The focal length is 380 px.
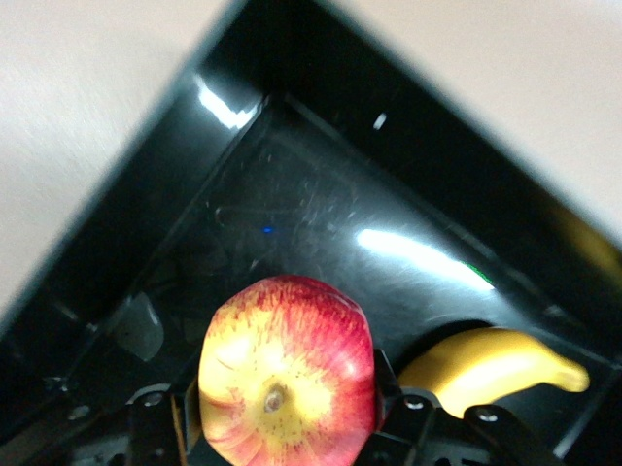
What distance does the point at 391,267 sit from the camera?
23.9cm

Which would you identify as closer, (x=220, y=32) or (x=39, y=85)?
(x=220, y=32)

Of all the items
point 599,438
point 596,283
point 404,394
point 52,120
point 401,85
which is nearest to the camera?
point 404,394

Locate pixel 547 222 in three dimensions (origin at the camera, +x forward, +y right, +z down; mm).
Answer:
(170, 106, -7)

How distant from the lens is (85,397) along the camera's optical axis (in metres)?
0.221

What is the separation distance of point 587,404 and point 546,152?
0.578 feet

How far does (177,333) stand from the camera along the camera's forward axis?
8.88 inches

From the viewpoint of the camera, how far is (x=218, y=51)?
13.0cm

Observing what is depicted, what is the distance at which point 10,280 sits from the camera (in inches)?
8.47

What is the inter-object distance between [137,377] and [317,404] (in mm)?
146

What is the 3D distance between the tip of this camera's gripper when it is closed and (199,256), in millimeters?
98

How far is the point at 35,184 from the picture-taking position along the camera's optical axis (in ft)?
0.704

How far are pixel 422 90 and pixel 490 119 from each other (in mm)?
127

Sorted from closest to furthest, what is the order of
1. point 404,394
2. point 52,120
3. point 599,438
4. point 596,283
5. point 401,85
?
point 404,394, point 401,85, point 596,283, point 52,120, point 599,438

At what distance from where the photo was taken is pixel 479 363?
21.2 centimetres

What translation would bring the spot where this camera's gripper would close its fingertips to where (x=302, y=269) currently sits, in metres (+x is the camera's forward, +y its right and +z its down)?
(0.068, 0.003, -0.042)

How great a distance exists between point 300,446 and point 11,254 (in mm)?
200

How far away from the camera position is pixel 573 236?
6.52 inches

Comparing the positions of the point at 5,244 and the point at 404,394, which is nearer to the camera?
the point at 404,394

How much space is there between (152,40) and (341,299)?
189 millimetres

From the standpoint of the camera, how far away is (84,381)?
221 millimetres

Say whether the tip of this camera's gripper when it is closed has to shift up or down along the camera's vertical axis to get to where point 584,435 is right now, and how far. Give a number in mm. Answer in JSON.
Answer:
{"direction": "down", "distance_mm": 74}

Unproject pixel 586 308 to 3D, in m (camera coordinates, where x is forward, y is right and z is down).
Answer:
(0.229, 0.167, 0.044)

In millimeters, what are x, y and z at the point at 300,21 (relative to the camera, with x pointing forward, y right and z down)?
(149, -5, -86)

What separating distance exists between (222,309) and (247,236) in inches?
3.61

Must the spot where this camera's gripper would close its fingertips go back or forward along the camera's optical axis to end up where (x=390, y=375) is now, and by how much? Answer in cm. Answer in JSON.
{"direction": "back", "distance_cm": 2.8}

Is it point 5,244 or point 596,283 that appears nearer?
point 596,283
